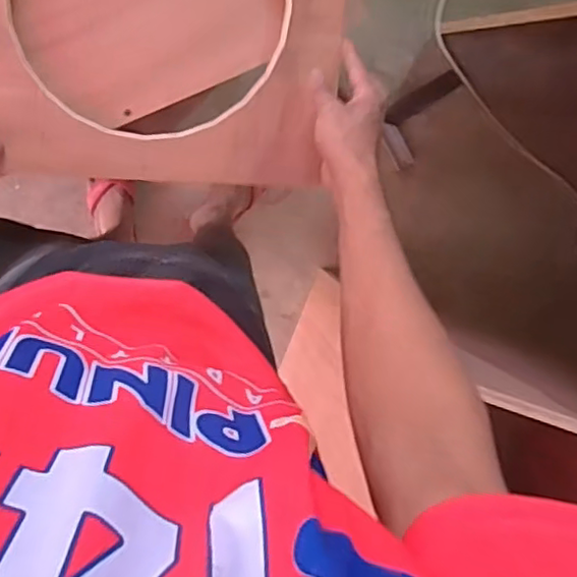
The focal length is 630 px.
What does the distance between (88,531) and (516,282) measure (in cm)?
146.2

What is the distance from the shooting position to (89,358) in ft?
1.22

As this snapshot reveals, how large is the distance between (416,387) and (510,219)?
1.21 m

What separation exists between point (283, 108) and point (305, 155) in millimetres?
54

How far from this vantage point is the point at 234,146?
2.086 feet

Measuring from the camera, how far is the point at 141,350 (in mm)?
411

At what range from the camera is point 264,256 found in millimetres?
1446

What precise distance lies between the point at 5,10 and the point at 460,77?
1.13 meters

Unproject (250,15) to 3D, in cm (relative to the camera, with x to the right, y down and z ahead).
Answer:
(-3.9, -28.7, 62.3)

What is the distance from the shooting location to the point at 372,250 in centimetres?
51.1

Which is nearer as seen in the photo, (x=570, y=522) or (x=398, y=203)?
(x=570, y=522)

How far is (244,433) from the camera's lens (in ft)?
1.23

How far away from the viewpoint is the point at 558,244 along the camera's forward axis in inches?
61.44

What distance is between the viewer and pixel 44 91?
0.57 meters

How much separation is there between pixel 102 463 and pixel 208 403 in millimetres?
114

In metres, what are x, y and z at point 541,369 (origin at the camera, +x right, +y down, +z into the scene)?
(0.561, 0.165, 1.579)

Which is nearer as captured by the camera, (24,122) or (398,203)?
(24,122)

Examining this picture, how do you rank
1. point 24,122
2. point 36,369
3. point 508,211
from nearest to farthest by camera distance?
point 36,369, point 24,122, point 508,211

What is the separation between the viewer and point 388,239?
513 mm

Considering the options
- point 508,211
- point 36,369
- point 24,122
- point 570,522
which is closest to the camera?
point 36,369

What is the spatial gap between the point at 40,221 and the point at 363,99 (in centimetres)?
94.4

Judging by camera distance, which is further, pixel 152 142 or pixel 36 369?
pixel 152 142

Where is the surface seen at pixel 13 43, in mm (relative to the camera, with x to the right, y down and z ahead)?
(-268, -238, 552)
